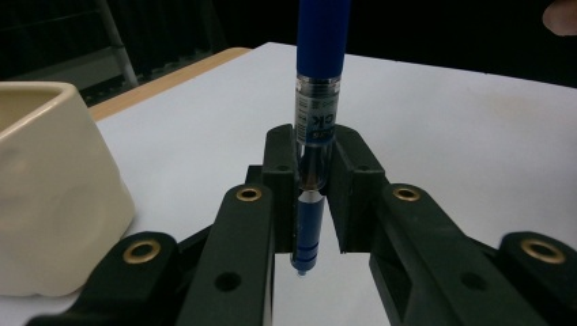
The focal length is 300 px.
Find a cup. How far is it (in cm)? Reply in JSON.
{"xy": [67, 204], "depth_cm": 15.8}
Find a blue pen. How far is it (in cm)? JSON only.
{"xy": [319, 107], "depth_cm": 7.3}
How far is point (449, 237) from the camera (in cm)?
6.0
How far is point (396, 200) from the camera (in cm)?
7.3
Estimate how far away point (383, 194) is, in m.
0.076
